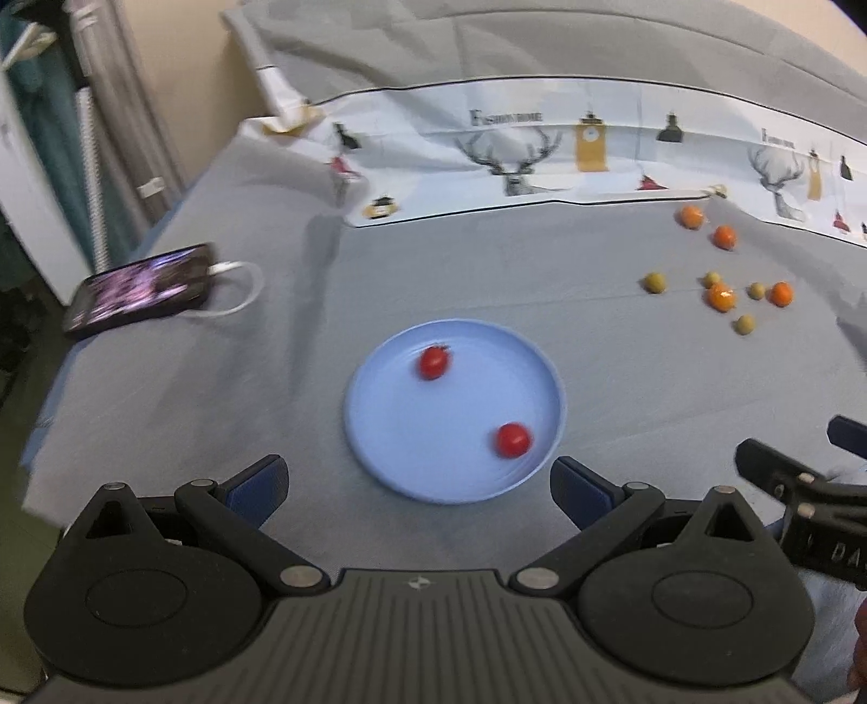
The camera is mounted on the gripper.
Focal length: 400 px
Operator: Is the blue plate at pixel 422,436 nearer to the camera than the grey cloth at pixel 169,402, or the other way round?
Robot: The grey cloth.
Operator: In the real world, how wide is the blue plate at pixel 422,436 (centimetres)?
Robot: About 20.3 cm.
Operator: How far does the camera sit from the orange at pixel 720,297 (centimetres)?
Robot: About 42.2 cm.
